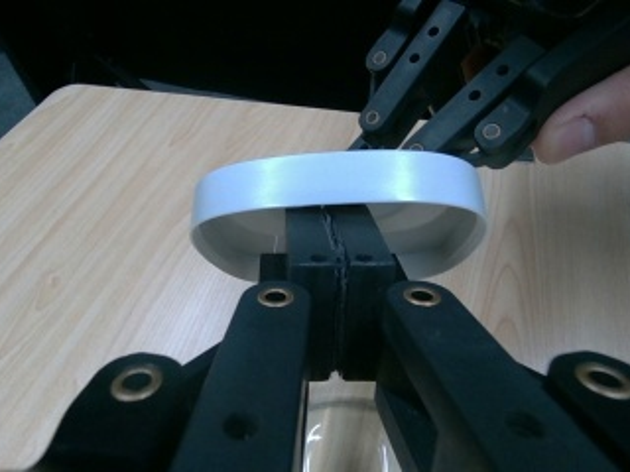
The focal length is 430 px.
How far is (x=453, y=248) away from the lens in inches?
5.64

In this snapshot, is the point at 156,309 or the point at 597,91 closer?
the point at 597,91

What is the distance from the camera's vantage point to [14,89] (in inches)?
65.50

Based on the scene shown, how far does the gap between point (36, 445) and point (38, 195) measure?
0.216m

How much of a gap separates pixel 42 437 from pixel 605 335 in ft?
1.043

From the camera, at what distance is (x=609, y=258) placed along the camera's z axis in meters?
0.278

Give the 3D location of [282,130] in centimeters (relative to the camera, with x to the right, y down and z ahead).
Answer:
(-3.0, -9.6, 38.5)

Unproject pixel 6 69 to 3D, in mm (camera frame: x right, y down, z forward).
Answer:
(-1358, -734, 1779)

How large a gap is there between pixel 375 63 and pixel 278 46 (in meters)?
0.674

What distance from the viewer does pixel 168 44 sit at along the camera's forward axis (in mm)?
882

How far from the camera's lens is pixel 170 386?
57 millimetres

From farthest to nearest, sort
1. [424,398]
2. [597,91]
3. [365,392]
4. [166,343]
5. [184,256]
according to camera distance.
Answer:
[184,256] → [166,343] → [365,392] → [597,91] → [424,398]

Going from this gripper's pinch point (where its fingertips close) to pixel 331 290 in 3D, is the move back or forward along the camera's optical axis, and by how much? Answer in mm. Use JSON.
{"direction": "back", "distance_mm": 31}

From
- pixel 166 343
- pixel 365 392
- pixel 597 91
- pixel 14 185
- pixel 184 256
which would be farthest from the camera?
pixel 14 185

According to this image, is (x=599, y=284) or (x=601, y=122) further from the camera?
(x=599, y=284)

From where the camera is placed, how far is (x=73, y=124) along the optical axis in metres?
0.416

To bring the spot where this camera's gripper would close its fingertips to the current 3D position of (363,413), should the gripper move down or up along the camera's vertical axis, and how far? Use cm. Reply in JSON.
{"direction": "down", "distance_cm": 8.6}

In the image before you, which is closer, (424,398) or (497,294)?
(424,398)

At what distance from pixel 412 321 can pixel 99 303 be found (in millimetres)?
266

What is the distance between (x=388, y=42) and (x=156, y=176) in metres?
0.263

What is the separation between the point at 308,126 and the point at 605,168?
9.26 inches

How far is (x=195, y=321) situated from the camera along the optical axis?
26.6cm

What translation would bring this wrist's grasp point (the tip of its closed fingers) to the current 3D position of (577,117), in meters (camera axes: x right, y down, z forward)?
(0.074, -0.042, 0.018)

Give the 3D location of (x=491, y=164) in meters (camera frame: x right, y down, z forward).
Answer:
(0.056, -0.023, 0.139)

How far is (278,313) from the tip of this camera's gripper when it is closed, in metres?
0.044

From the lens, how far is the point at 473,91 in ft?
0.432

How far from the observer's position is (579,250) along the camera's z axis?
0.927 feet
